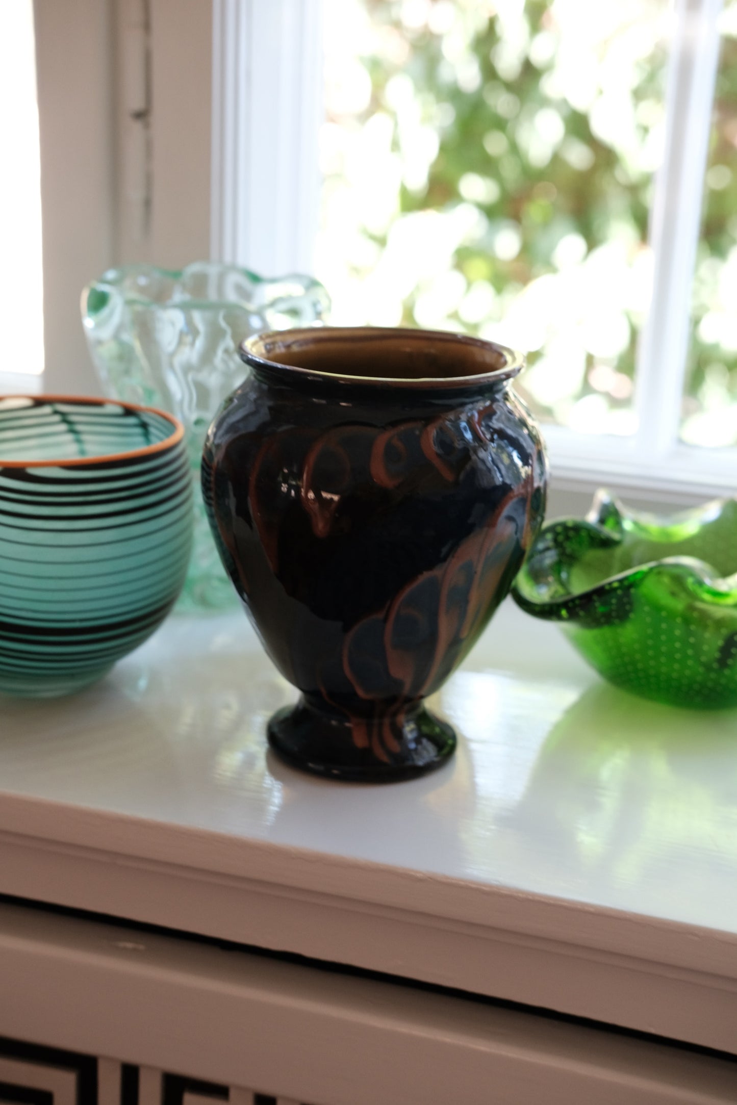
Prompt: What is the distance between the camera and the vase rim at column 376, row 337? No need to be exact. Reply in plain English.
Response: Looking through the camera, the vase rim at column 376, row 337 is about 30 in away.

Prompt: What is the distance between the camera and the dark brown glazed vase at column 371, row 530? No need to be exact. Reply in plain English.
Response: Looking through the camera, the dark brown glazed vase at column 371, row 530 is about 26 in away.

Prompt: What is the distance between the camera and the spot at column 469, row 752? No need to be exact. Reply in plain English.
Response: Looking through the camera, the spot at column 469, row 752 is about 31 in away.

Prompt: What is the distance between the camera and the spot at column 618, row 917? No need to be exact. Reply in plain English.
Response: Looking through the camera, the spot at column 618, row 917 is about 26 in away.

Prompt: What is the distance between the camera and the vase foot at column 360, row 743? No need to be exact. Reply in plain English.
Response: Looking through the camera, the vase foot at column 360, row 743 is about 29 in away.

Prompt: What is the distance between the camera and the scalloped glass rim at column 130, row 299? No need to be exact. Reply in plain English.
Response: Looking through the camera, the scalloped glass rim at column 130, row 299 is about 35 in away.

